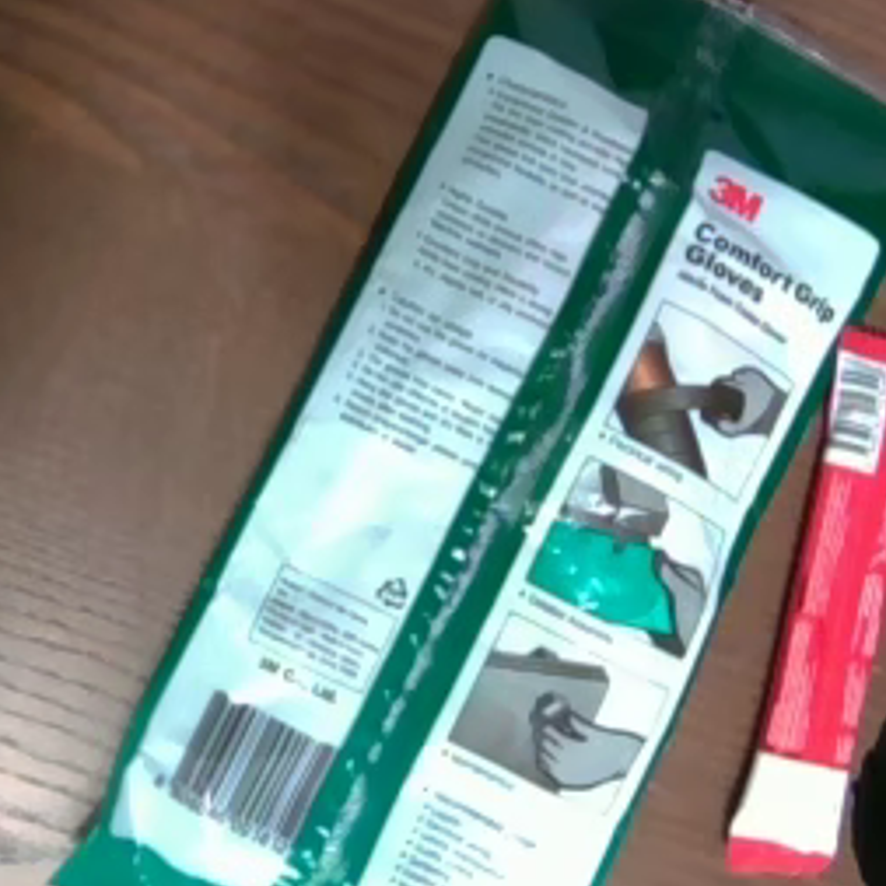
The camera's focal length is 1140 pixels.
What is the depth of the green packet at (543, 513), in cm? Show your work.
Actual size ≈ 12.9 cm
Opposite edges: (299, 397), (719, 597)
Apparent size = √((719 - 299)² + (597 - 397)²) = 465 px
Distance = focal length · actual size / apparent size = 1140 · 12.9 / 465 = 31.6 cm
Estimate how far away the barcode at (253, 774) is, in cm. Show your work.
Actual size ≈ 3.6 cm
Opposite edges: (188, 742), (310, 803)
Apparent size = √((310 - 188)² + (803 - 742)²) = 136 px
Distance = focal length · actual size / apparent size = 1140 · 3.6 / 136 = 30.2 cm
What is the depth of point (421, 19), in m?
0.33
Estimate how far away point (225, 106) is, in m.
0.32
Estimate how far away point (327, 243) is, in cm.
32.3
